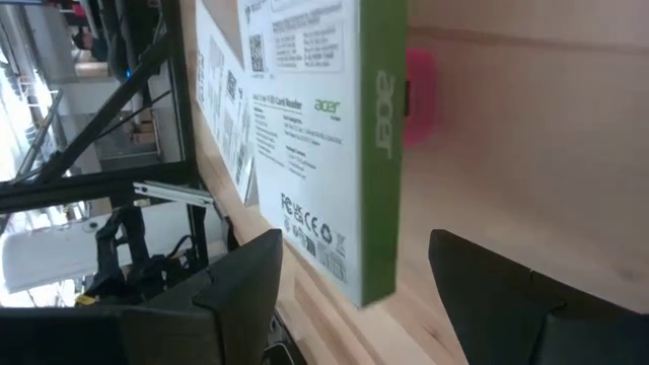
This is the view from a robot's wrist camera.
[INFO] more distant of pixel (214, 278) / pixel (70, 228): Pixel (70, 228)
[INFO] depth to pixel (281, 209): 135 mm
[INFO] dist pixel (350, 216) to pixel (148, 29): 921 mm
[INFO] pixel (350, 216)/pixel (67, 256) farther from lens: Pixel (67, 256)
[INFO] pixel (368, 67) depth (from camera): 77 mm
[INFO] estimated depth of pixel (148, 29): 800 mm
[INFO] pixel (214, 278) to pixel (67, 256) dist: 4266 mm
